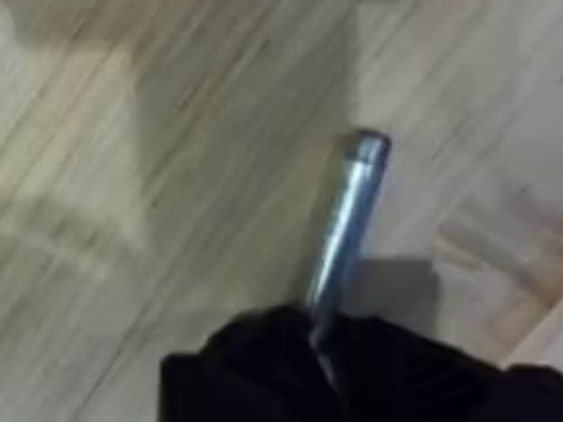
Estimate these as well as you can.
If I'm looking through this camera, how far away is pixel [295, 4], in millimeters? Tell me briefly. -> Looks like 192 millimeters.
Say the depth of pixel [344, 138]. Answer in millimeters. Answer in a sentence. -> It's about 203 millimeters away.
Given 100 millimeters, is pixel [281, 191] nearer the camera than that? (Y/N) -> N
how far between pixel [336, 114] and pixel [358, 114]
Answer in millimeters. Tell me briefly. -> Best guess: 6 millimeters.
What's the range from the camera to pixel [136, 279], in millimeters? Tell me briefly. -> Roughly 199 millimeters from the viewpoint.
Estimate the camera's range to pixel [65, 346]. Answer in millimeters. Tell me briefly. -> 199 millimeters, roughly.
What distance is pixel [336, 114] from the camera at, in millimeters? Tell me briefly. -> Roughly 201 millimeters from the viewpoint.
